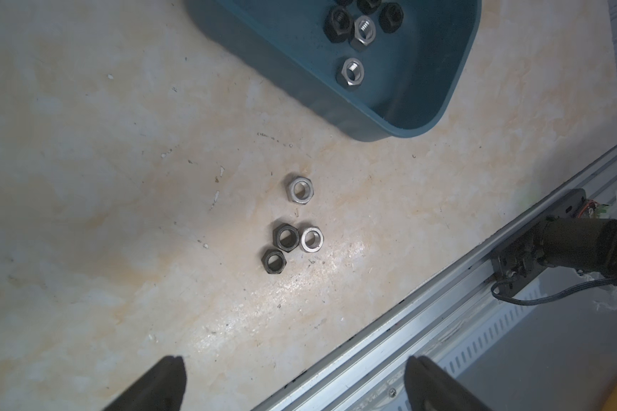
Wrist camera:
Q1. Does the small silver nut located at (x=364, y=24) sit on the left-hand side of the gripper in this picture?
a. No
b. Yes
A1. a

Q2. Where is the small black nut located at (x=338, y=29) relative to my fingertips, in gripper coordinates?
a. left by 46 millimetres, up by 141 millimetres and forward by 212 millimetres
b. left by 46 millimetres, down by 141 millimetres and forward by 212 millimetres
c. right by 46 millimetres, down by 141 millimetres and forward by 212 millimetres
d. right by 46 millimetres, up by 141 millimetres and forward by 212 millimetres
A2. d

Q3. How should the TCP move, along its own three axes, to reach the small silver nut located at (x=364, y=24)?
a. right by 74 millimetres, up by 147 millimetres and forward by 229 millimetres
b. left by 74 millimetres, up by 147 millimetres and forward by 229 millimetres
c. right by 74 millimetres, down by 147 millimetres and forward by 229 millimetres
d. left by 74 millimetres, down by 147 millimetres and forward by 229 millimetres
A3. a

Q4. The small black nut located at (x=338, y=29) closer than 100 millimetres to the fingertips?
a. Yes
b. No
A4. b

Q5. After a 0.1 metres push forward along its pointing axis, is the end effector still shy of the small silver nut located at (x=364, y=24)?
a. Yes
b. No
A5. a

